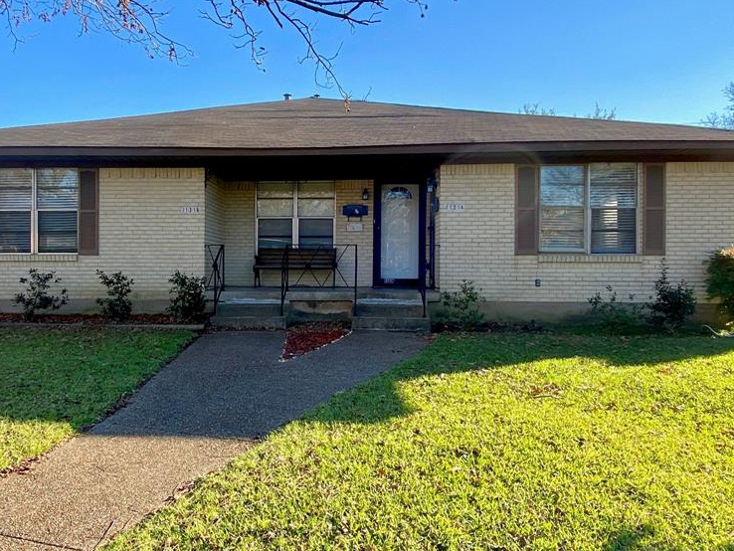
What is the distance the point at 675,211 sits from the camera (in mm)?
9034

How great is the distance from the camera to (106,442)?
3665mm

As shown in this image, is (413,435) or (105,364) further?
(105,364)

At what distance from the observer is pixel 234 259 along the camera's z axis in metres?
10.4

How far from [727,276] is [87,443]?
360 inches

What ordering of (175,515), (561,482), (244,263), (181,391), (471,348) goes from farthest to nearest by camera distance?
(244,263) > (471,348) > (181,391) > (561,482) > (175,515)

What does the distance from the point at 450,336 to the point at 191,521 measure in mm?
5739

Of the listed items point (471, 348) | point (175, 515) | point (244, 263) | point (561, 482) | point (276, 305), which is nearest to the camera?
point (175, 515)

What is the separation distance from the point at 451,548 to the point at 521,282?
7.05 m

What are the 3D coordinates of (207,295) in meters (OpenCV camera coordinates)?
(-2.96, 0.37, 8.87)

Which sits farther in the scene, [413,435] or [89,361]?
[89,361]

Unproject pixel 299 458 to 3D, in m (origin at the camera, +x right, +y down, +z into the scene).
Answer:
(-0.48, 1.27, 3.47)

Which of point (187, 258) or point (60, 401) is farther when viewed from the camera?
point (187, 258)

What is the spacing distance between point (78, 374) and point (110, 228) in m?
4.16

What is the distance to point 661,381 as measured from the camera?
560cm

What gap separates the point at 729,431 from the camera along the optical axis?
4267mm

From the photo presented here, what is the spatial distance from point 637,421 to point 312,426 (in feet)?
8.77

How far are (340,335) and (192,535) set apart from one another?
5374mm

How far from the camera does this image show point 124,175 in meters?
8.62

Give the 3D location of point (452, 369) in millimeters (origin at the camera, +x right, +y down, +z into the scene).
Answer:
(950, 1077, 5934)

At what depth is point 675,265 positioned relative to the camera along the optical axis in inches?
359

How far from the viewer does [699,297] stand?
30.0 ft

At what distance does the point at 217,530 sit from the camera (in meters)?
2.54
